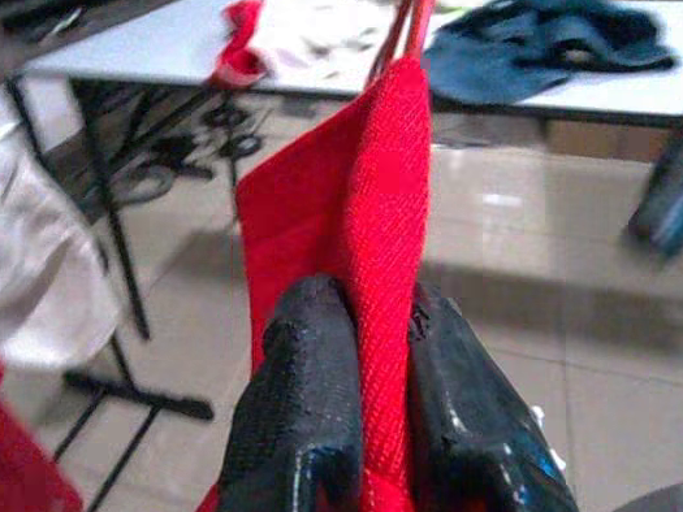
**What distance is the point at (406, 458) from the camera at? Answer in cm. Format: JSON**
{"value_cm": 6.2}

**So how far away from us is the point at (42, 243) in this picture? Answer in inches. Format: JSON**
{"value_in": 27.9}

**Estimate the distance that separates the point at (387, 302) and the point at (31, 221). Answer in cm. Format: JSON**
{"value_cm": 74.3}

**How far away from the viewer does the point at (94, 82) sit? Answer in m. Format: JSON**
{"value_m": 0.867}

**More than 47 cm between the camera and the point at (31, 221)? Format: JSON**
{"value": true}

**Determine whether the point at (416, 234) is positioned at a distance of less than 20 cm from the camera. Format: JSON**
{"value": true}

